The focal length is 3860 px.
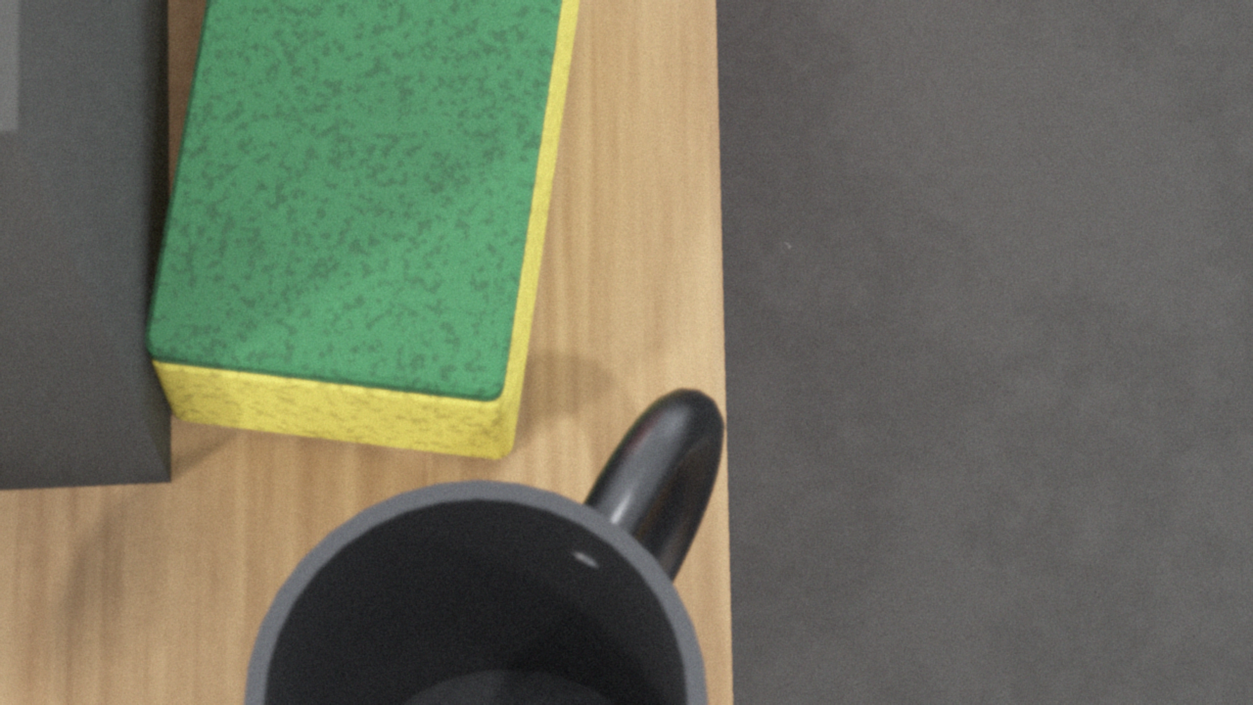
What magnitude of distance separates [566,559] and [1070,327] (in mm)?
954

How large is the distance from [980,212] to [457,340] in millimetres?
909

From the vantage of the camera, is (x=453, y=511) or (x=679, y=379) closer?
(x=453, y=511)

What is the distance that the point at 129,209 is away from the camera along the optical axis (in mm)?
658

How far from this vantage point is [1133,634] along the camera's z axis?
1.499 metres

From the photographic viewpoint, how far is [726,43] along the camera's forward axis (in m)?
1.582

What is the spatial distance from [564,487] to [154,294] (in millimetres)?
84

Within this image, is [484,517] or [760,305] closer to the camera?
[484,517]

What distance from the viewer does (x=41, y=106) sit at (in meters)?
0.563

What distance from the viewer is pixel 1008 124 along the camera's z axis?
156.8cm

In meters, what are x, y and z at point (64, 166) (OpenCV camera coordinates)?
(-0.085, -0.028, 0.583)

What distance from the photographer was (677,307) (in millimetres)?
709

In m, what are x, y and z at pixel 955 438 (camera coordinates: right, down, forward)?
(0.130, 0.034, 1.526)

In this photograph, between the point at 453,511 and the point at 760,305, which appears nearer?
the point at 453,511

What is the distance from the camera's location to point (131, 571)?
27.35 inches

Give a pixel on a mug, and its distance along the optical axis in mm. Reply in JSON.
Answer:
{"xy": [507, 587], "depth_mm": 631}

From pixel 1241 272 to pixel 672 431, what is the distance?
973 mm

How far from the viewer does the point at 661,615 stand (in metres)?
0.585
